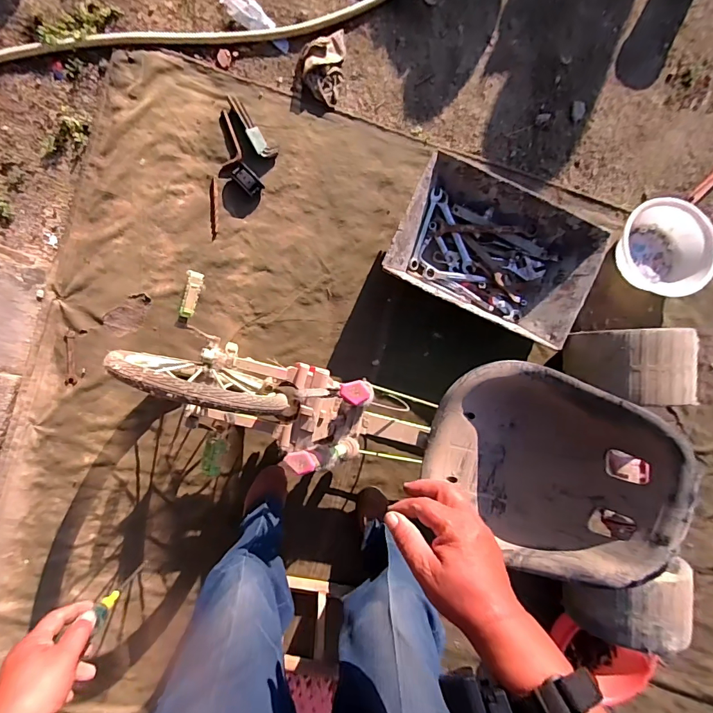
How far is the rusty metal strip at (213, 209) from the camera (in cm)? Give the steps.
Edge pixels: (212, 178), (213, 241)
Real span ≈ 15.6 cm
Apparent span = √((213 − 212)² + (241 − 178)²) = 63 px
Focal length ≈ 420 px
Depth = focal length × real span ÷ apparent span = 420 × 15.6 ÷ 63 = 104.0 cm
